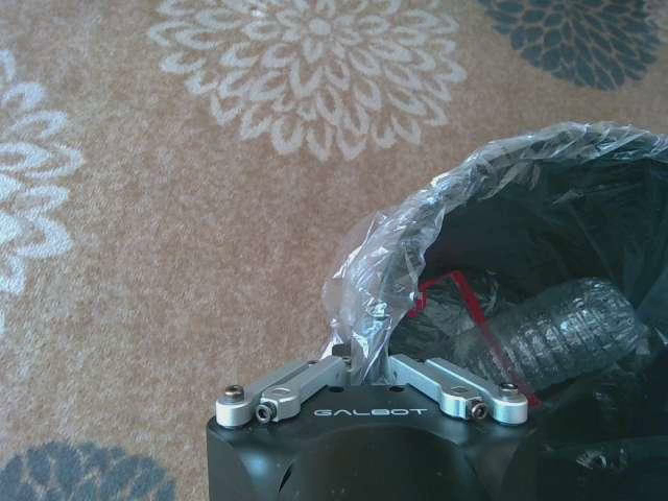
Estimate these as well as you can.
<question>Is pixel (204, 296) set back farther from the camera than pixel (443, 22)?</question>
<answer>No.</answer>
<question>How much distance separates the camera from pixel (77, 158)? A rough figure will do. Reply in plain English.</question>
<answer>Roughly 45 centimeters from the viewpoint.</answer>
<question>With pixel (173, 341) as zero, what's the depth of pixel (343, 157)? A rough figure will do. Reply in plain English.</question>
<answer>I'd say 11 centimeters.</answer>
